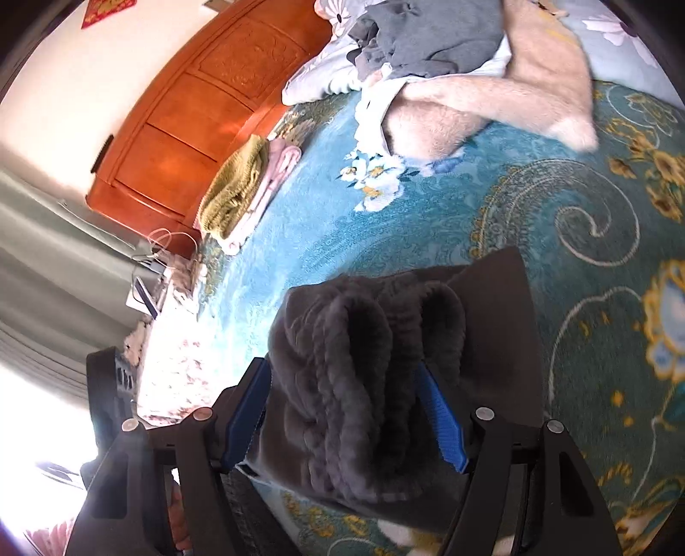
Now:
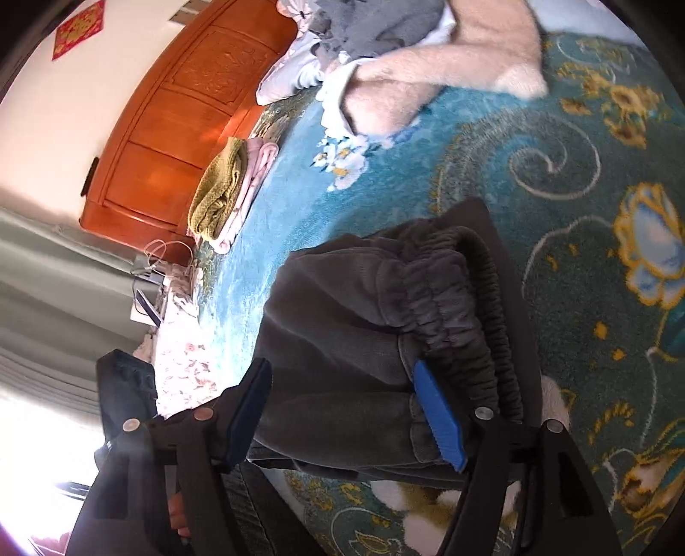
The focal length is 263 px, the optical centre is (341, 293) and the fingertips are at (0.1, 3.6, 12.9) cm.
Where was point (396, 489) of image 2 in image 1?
[404, 526]
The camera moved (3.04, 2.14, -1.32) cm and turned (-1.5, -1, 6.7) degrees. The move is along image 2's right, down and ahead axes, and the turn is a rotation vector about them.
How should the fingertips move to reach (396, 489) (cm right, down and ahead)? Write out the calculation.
Match in image 1: (404, 526)
Lens distortion: too large to triangulate
Depth by eye: about 16.0 cm
Right of the camera: about 4.3 cm
Down from the camera: about 15.3 cm
From the fingertips = (right, down, depth) - fingertips = (4.3, 15.3, 16.0) - (0.1, 3.6, 12.9) = (4.2, 11.7, 3.1) cm
Between the fingers? no
